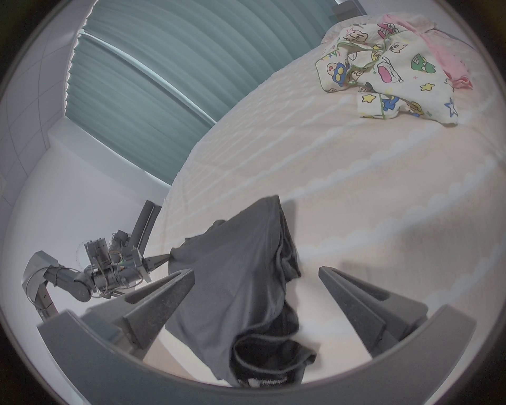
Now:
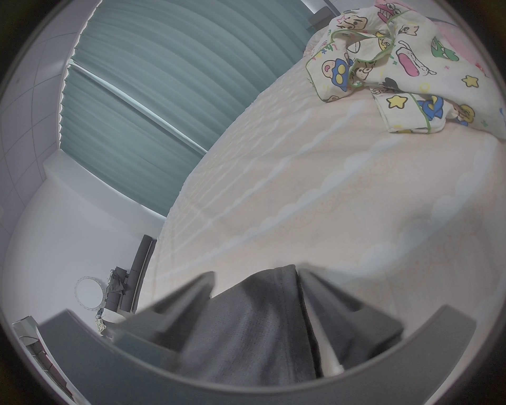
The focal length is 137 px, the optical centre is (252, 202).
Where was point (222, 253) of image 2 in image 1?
[239, 190]
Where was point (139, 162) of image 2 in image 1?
[146, 128]
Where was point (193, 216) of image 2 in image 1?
[208, 173]
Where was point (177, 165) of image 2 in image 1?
[184, 133]
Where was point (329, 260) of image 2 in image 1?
[311, 179]
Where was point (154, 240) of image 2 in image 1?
[157, 206]
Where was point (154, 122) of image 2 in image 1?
[165, 89]
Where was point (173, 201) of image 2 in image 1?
[177, 169]
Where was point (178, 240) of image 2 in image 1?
[192, 193]
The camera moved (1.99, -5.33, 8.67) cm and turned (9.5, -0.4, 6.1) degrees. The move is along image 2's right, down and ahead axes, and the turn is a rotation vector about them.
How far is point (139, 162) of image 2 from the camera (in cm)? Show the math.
In image 1: (146, 128)
Lens distortion: too large to triangulate
Depth ≈ 146.9 cm
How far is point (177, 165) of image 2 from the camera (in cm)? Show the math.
In image 1: (184, 133)
Lens distortion: too large to triangulate
Depth ≈ 159.2 cm
